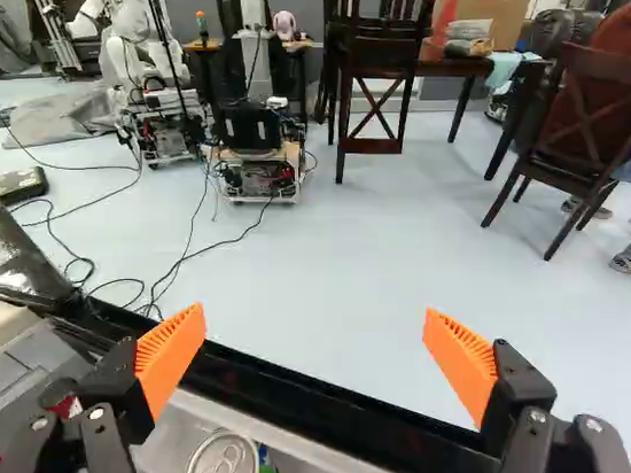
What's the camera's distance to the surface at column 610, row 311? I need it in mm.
Its depth is about 1171 mm.

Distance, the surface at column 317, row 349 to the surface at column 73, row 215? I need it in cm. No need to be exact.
Just about 177 cm.

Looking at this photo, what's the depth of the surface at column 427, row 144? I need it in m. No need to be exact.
Approximately 2.53 m.

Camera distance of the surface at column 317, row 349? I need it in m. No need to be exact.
That's 1.03 m.

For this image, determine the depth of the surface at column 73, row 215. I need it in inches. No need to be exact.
Roughly 68 in from the viewpoint.

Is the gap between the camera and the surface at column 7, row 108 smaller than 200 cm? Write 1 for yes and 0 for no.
0

